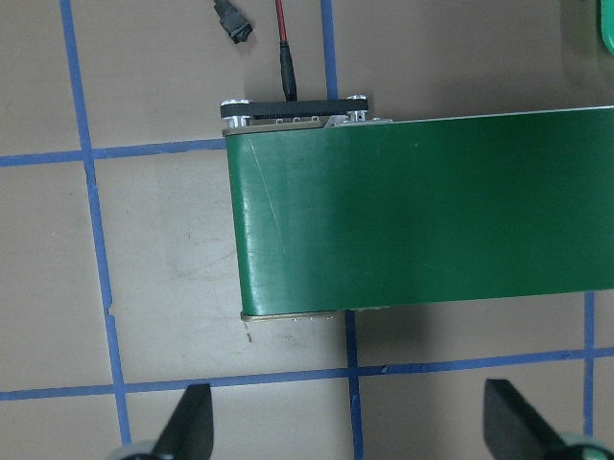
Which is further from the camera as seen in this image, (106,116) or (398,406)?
(398,406)

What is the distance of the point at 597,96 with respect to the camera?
0.42 meters

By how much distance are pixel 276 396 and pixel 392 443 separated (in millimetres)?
131

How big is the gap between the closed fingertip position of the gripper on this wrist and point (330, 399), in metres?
0.32

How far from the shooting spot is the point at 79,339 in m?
0.45

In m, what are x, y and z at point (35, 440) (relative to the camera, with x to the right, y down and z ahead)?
(-0.287, 0.219, 0.462)

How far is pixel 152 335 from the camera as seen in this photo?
448mm

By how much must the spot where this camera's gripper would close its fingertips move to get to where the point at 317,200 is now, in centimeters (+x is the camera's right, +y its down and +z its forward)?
(-0.6, -8.3, 20.0)

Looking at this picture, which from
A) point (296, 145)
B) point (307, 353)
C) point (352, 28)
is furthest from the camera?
point (307, 353)

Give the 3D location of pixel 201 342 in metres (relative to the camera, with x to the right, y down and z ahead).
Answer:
(-0.108, 0.112, 0.449)

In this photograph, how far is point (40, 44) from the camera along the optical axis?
1.352ft

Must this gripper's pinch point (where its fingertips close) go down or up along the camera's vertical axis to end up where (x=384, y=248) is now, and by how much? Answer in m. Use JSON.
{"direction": "up", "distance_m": 0.044}

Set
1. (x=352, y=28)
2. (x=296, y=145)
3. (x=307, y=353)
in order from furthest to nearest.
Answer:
(x=307, y=353) > (x=352, y=28) > (x=296, y=145)

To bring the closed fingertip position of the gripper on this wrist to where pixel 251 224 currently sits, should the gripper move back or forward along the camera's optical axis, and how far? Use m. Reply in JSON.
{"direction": "forward", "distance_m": 0.202}

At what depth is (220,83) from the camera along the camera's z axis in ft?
1.36

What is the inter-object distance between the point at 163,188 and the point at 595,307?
1.450 feet

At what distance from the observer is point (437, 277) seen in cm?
36.6

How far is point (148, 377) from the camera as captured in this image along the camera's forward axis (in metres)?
0.45

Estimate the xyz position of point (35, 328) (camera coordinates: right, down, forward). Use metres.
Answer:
(-0.276, 0.097, 0.447)

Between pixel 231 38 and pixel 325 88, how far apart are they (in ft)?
0.32

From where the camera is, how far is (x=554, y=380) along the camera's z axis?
45.3 cm

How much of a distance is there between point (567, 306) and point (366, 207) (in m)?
0.25

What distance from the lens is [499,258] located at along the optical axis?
366mm

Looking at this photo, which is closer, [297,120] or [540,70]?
[297,120]

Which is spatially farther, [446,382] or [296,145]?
[446,382]

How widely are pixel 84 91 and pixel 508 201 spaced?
1.286 ft

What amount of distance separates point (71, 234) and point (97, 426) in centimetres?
20.2
